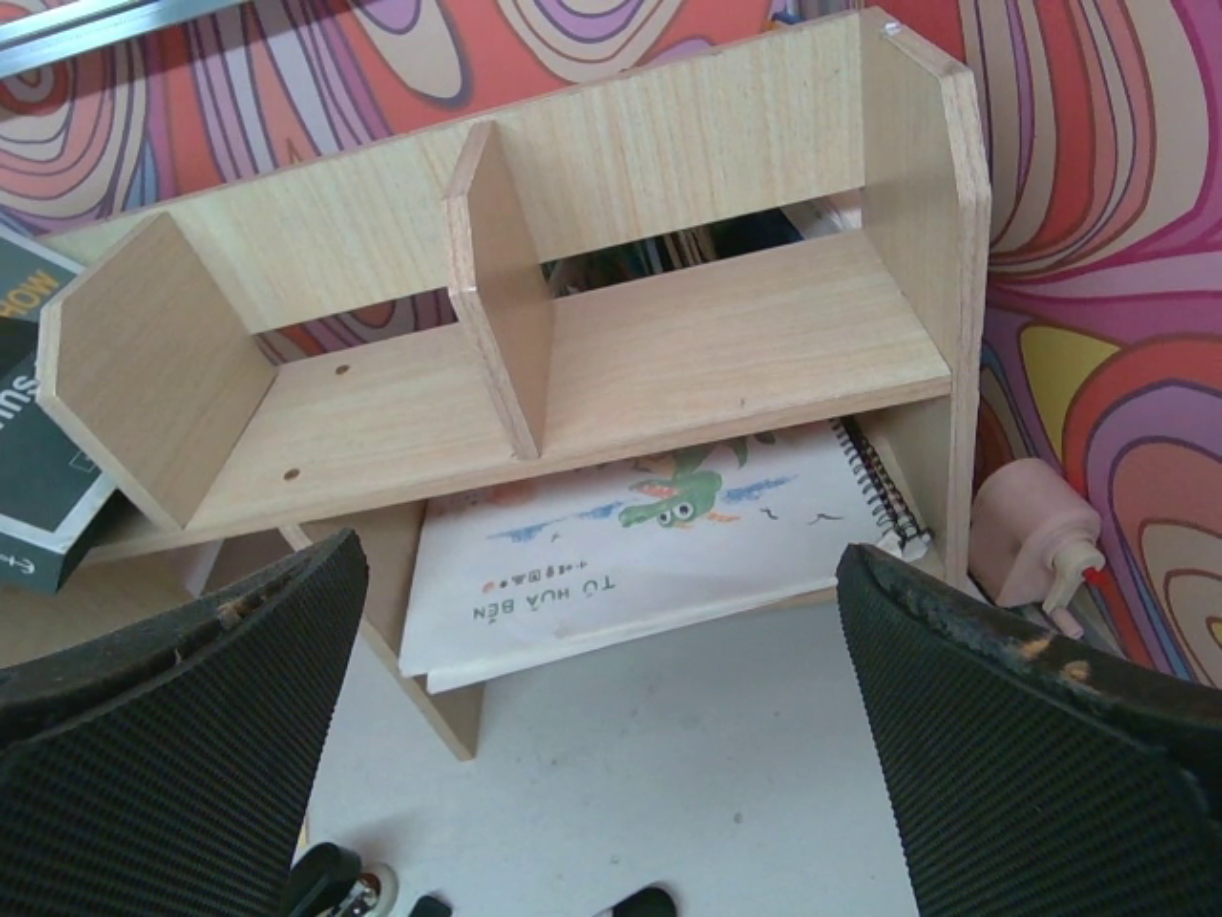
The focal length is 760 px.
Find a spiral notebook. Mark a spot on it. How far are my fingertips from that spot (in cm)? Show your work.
Where the fingertips would meet: at (601, 554), depth ≈ 14.9 cm
Spiral notebook: at (648, 543), depth ≈ 43.9 cm
Ahead = object depth − fingertip depth = 43.9 − 14.9 = 29.0 cm
Right of the fingertips ≈ 2.4 cm
Down from the fingertips ≈ 2.7 cm
Distance = √(ahead² + right² + down²) = √(29.0² + 2.4² + 2.7²) = 29.2 cm
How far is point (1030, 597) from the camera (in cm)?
50.7
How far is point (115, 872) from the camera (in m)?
0.076
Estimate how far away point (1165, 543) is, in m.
0.428
